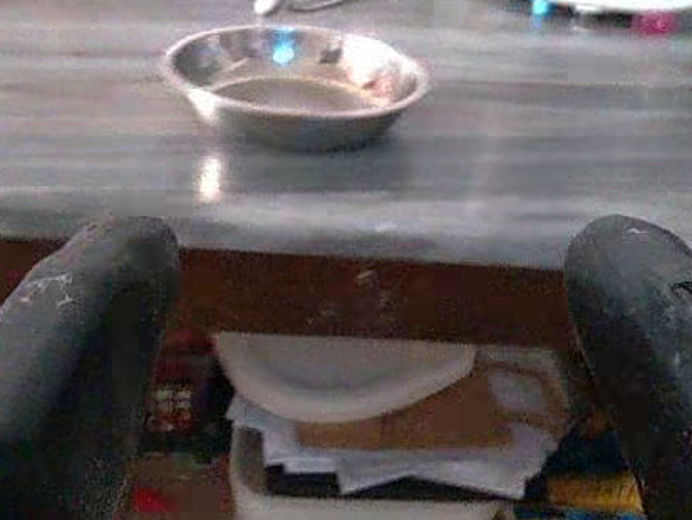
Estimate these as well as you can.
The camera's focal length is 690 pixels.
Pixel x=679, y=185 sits 360 millimetres from the camera.
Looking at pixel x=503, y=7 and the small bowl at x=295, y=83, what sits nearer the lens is the small bowl at x=295, y=83.
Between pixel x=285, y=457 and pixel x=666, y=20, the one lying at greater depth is pixel x=285, y=457.
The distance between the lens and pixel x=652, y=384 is 77 millimetres.
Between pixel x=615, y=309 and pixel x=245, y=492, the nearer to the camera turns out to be pixel x=615, y=309.
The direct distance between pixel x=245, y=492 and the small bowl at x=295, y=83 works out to 531 millimetres.
